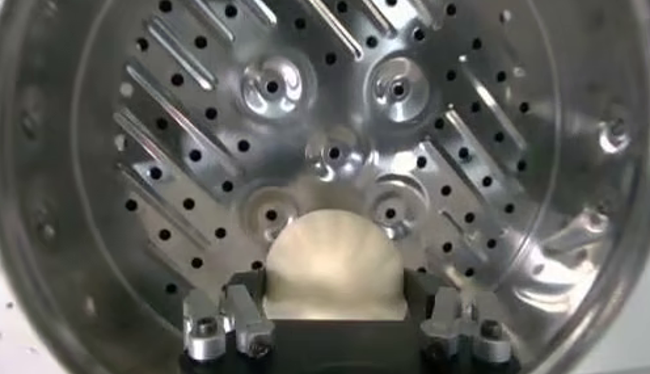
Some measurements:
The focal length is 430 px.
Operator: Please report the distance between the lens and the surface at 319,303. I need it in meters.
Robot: 0.219 m or so.
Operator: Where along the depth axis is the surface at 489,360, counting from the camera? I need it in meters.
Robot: 0.149 m, roughly.
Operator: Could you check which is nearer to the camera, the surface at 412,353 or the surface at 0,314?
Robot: The surface at 412,353 is closer.
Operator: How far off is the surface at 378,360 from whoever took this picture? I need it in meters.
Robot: 0.146 m, roughly.
